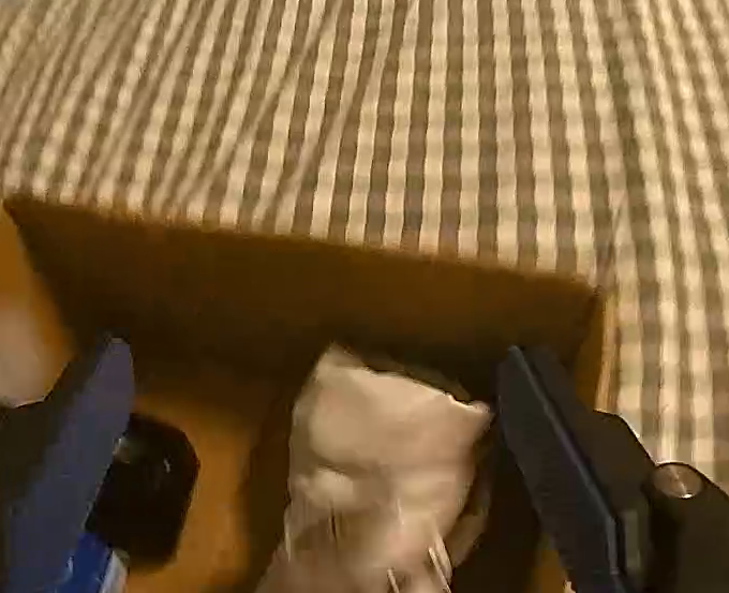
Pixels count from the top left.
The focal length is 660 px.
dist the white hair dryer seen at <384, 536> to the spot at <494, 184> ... 0.184 metres.
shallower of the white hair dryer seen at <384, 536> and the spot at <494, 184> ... The white hair dryer seen at <384, 536>.
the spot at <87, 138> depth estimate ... 0.393 metres.
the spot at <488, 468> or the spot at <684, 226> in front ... The spot at <488, 468>.
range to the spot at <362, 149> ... 0.345 metres.
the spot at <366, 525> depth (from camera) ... 0.207 metres.
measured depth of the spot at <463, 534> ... 0.208 metres.
